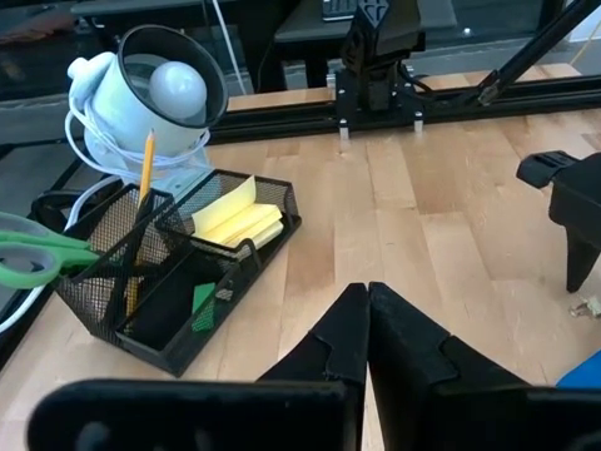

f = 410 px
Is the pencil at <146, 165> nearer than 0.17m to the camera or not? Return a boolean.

False

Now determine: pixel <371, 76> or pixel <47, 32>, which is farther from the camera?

Pixel <47, 32>.

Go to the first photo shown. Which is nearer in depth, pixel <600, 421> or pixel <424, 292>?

Pretty sure it's pixel <600, 421>.

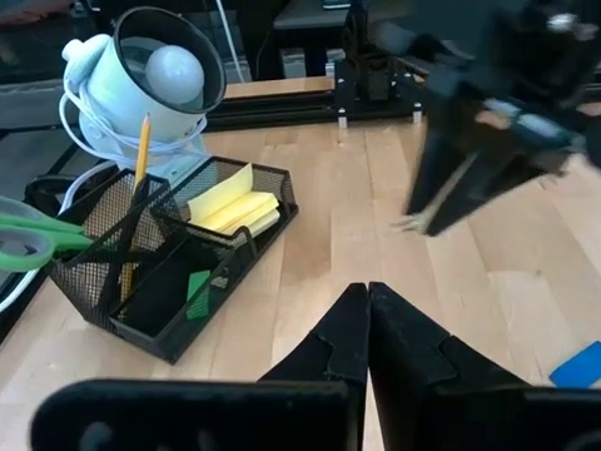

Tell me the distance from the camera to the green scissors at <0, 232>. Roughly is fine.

Roughly 0.26m.

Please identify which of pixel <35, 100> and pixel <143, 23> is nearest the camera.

Pixel <143, 23> is closer to the camera.

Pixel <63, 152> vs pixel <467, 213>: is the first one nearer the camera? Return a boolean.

False

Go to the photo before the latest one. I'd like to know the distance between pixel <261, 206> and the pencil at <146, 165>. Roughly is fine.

About 0.12m, straight-line.

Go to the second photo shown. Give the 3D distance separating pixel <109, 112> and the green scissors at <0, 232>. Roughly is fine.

That's roughly 0.19m.

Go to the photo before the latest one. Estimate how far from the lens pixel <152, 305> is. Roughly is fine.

Somewhere near 0.36m.

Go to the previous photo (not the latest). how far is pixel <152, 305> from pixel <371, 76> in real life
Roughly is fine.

Somewhere around 0.40m.

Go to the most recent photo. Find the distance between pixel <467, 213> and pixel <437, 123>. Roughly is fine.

About 0.05m, straight-line.

